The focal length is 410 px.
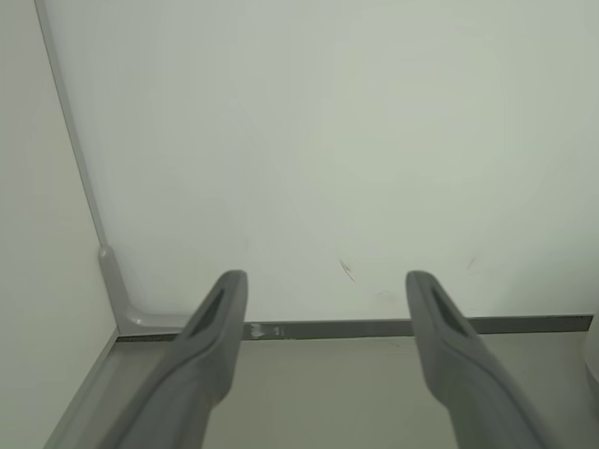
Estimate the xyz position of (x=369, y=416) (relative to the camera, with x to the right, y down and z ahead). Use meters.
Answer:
(0.123, 0.341, 0.700)

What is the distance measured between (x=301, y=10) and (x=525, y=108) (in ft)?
1.373

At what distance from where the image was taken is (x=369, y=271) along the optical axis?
2.729 feet

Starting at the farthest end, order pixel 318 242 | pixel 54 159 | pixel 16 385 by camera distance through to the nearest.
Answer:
pixel 318 242 → pixel 54 159 → pixel 16 385

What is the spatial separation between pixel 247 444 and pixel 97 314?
1.204 feet

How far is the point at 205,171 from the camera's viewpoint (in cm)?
75.8

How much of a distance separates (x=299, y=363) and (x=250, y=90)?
53.4 cm

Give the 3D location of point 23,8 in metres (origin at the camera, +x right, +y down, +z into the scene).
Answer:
(-0.409, -0.321, 0.613)

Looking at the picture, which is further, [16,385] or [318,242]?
[318,242]

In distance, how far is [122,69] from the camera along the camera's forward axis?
2.276ft

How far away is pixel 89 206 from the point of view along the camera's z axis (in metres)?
0.769

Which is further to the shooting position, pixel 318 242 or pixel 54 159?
pixel 318 242

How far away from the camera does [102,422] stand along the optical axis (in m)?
0.706

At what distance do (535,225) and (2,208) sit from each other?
896 mm

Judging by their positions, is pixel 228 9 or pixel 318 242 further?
pixel 318 242

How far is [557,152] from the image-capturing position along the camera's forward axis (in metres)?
0.704

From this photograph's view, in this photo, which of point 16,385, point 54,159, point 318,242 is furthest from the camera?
point 318,242

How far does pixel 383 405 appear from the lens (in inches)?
28.23

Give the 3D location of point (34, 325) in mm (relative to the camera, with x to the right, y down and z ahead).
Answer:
(-385, 147, 609)

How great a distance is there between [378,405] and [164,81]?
2.233 ft

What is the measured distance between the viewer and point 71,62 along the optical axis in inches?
27.20

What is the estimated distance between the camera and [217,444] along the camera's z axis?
66.9cm

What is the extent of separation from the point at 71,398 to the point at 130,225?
31.4cm
